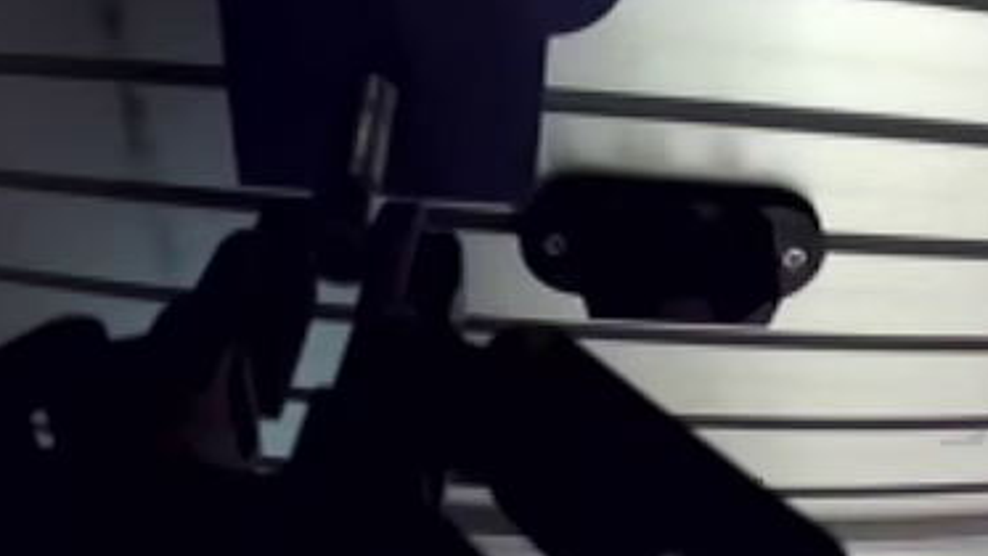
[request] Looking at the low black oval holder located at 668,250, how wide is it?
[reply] 4.7 centimeters
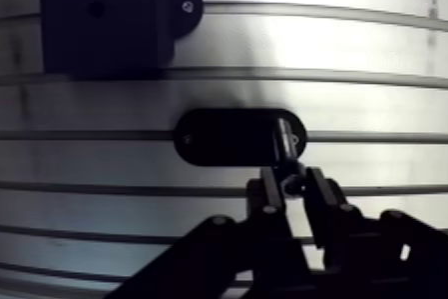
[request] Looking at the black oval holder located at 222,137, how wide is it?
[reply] 4.5 centimeters
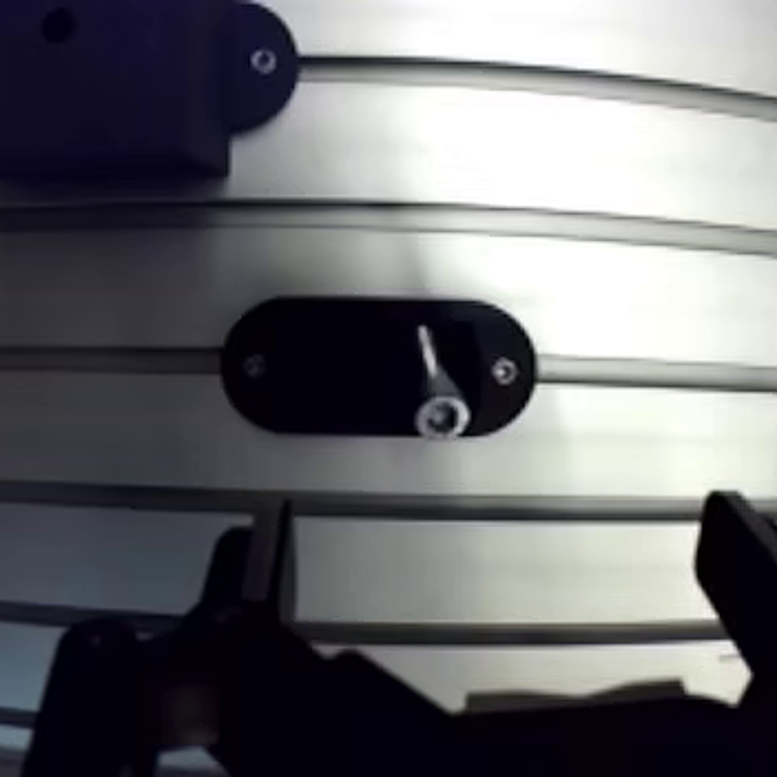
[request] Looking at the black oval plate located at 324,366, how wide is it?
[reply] 4.5 centimeters
